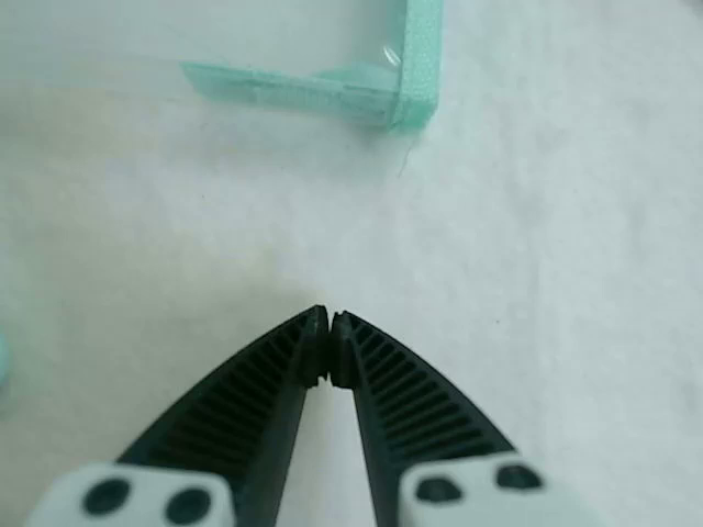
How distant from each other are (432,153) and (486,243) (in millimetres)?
35

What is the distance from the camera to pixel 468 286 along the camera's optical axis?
159mm

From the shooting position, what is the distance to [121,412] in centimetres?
14.8

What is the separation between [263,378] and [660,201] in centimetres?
14.5

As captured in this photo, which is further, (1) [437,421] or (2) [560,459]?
(2) [560,459]

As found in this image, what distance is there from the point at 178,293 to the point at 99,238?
0.03m

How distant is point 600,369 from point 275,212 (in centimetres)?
11.5

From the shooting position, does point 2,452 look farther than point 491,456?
Yes

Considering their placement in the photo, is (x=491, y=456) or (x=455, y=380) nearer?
(x=491, y=456)

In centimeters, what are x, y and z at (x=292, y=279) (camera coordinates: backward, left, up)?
(-15.6, 2.2, -0.5)

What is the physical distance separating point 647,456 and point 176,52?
19.8 cm

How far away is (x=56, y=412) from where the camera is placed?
147 mm

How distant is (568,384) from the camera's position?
6.10 inches

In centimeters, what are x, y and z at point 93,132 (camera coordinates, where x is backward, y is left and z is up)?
(-15.8, 8.5, 4.2)

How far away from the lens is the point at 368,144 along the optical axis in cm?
16.2

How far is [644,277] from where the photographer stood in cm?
16.3

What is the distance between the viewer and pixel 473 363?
0.16 m

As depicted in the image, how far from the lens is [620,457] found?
0.15m

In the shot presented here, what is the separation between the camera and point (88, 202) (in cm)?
15.5

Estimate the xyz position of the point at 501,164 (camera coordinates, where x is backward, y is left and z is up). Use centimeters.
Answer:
(-16.6, -4.7, 3.3)

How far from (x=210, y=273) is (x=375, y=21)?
0.10m
